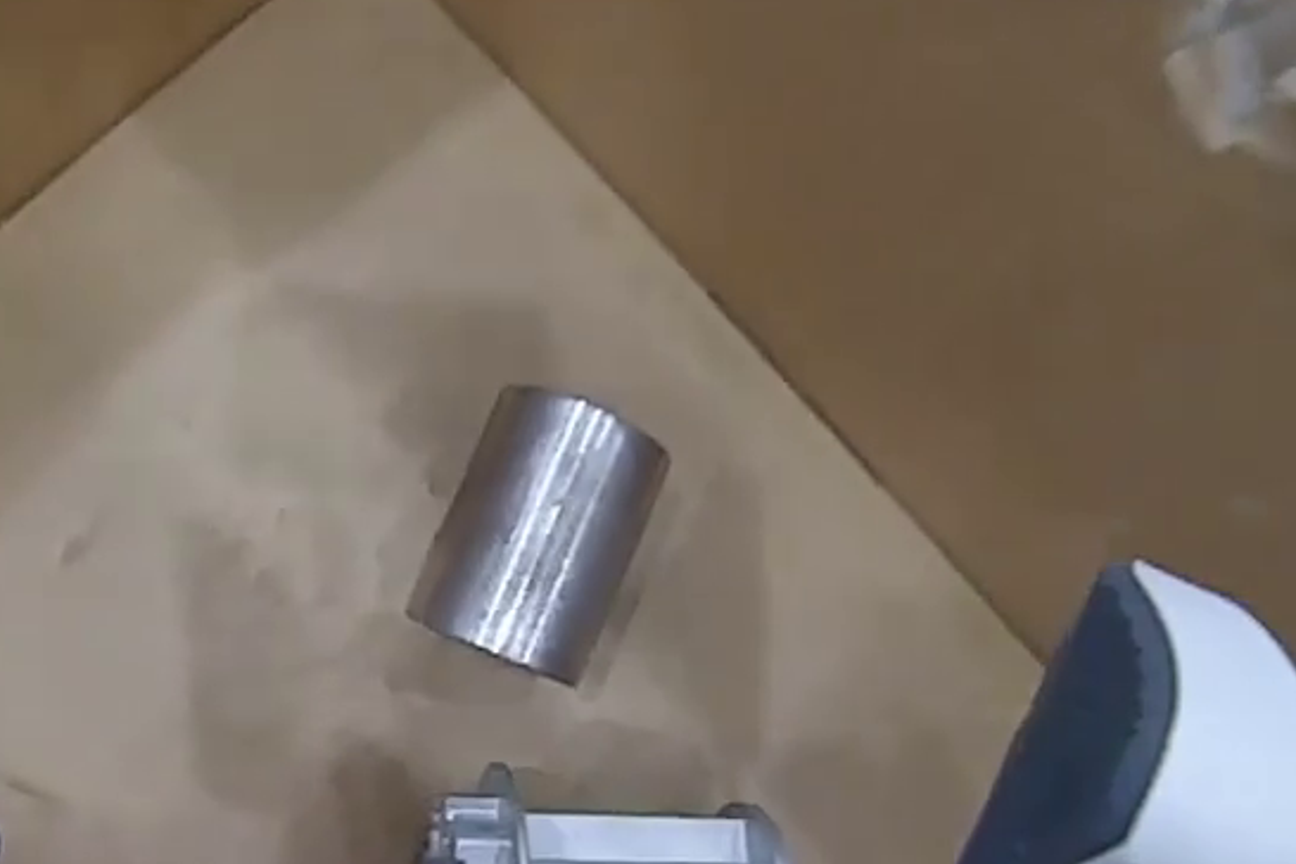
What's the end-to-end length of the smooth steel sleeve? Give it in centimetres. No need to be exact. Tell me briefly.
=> About 5 centimetres, I think.
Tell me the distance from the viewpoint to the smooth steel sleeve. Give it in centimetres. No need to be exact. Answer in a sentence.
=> The smooth steel sleeve sits about 22 centimetres away.
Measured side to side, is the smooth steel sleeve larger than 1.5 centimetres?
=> Yes
